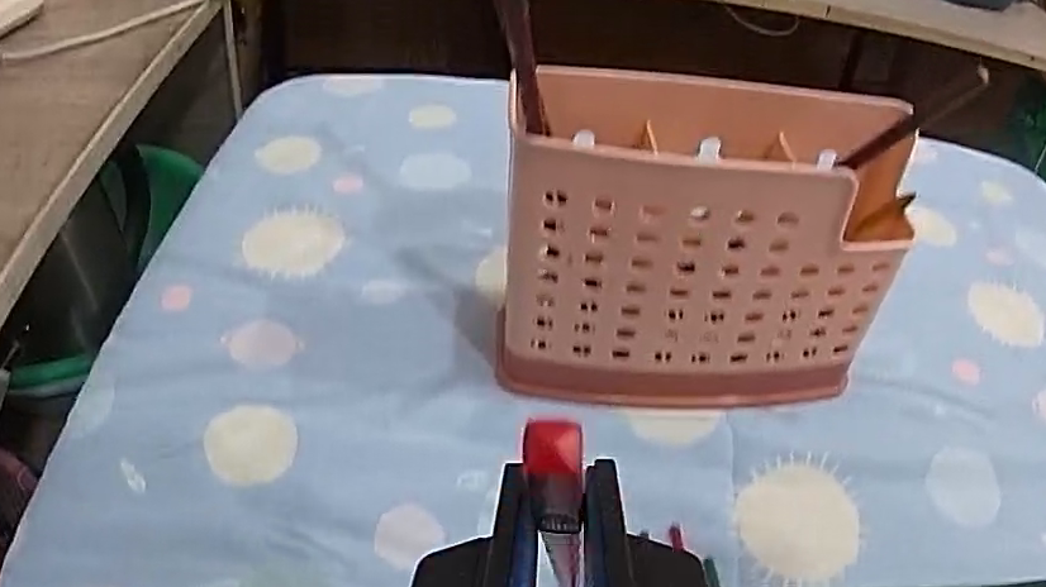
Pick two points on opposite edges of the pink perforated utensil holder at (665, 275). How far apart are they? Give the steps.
Physical size ≈ 15.8 cm
Opposite edges: (695, 406), (717, 80)
Size in pixels = √((717 − 695)² + (406 − 80)²) = 327 px
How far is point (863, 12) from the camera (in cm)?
74.9
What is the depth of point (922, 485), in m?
0.351
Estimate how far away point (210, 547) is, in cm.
29.6
